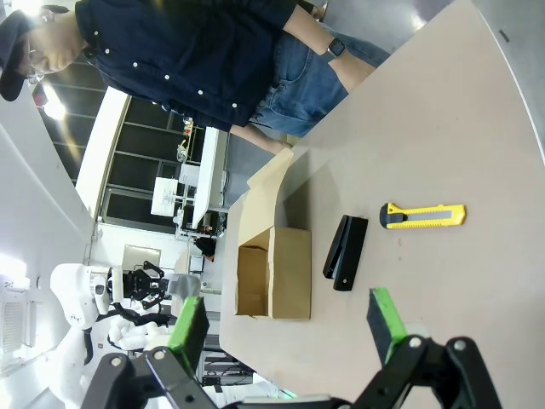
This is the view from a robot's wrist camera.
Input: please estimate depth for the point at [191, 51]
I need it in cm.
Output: approx. 61.9 cm
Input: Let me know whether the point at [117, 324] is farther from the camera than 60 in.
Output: yes
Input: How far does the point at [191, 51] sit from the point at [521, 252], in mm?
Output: approx. 707 mm
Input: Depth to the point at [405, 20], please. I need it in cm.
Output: approx. 138.2 cm
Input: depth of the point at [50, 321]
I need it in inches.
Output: approx. 126.5 in
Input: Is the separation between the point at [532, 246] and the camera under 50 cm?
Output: yes
